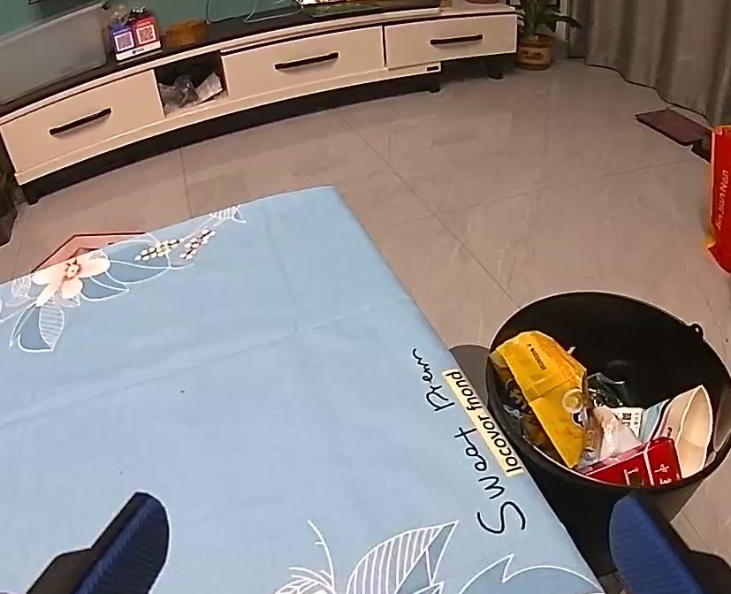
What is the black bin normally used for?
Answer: Holding trash
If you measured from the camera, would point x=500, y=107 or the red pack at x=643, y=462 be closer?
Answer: red pack at x=643, y=462
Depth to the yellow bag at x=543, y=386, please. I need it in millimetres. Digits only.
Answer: 393
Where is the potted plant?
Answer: The potted plant is on the floor next to the right end of the low cabinet.
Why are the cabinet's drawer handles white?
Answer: The drawer handles are actually black, not white.
